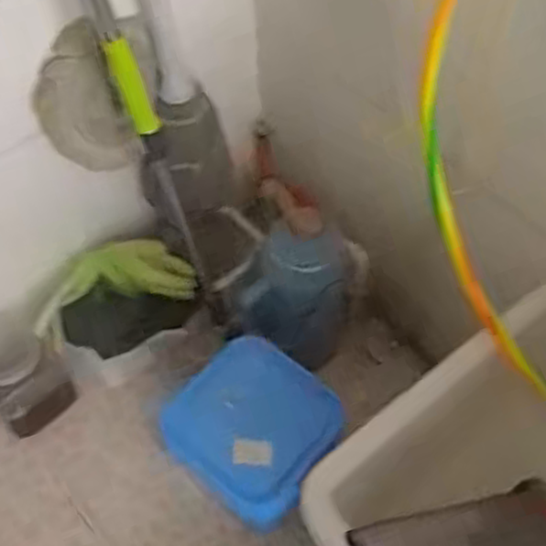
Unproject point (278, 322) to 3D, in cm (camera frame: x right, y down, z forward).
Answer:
(1.1, 10.1, 143.6)

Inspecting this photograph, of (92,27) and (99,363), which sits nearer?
(92,27)

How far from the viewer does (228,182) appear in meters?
1.280

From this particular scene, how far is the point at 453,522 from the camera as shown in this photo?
0.794 meters

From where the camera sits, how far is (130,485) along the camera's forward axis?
1.308m

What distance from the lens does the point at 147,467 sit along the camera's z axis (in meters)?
1.322

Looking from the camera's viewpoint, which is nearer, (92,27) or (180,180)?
(92,27)

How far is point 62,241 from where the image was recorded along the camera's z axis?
1279mm

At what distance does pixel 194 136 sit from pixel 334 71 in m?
0.249

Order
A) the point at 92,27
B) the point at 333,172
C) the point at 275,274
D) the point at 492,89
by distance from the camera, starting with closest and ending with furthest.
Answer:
the point at 492,89 < the point at 92,27 < the point at 275,274 < the point at 333,172

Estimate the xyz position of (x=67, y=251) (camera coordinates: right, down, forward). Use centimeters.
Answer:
(-37.0, -3.8, 129.2)

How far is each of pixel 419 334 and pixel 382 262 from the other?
6.05 inches

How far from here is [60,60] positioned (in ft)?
3.406

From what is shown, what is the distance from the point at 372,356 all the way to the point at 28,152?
0.723 m

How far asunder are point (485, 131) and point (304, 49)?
35.4 cm

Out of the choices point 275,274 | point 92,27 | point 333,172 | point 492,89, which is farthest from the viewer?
point 333,172

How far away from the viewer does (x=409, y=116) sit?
116.1 centimetres

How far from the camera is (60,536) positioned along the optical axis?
1262 millimetres

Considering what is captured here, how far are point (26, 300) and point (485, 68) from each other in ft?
2.827

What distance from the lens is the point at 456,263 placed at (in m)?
0.822

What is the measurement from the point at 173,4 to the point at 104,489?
0.844 m

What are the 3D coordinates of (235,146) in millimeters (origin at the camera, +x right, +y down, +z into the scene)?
(-66, -221, 1273)

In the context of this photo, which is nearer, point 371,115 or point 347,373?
point 371,115
